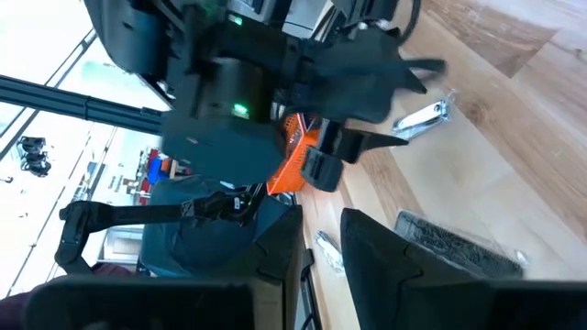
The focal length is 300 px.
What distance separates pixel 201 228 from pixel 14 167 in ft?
12.313

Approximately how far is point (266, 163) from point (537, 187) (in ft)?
0.622

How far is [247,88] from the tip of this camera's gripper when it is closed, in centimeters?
10.3

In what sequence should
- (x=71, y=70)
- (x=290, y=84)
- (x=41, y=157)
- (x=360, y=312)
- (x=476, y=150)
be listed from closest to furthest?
(x=360, y=312) < (x=290, y=84) < (x=476, y=150) < (x=71, y=70) < (x=41, y=157)

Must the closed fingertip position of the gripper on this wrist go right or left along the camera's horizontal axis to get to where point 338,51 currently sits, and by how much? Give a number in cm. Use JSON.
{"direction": "right", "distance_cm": 2.0}

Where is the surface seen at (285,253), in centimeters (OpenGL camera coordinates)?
(-0.2, -2.0, -6.8)

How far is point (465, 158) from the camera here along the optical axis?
26.2 centimetres

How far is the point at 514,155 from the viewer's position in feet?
0.738

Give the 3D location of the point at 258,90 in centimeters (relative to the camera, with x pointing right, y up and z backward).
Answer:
(-2.3, 4.7, -18.4)

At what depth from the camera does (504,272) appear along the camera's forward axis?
21.5 cm

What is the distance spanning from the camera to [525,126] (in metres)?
0.222

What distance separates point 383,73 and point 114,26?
17.6 cm

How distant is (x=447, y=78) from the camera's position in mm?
296

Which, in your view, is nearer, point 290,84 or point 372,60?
point 372,60

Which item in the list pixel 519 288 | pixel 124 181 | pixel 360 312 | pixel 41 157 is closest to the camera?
pixel 519 288

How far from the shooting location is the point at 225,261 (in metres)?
1.593

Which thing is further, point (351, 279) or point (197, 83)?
point (197, 83)

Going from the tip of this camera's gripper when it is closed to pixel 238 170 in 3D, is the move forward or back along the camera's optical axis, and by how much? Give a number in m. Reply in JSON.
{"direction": "forward", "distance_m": 0.081}

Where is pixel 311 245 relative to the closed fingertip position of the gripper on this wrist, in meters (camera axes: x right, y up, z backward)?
(0.016, -0.109, -0.375)

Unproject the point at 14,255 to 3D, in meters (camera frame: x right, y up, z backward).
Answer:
(-3.350, -1.058, -3.527)

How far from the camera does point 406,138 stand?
0.332 m

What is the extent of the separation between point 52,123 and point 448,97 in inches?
207.85

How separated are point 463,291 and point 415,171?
0.290m

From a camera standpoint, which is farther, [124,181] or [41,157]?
[124,181]

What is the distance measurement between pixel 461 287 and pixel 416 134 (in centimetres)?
30.2

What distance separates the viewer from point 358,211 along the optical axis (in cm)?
9.7

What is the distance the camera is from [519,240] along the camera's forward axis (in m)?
0.211
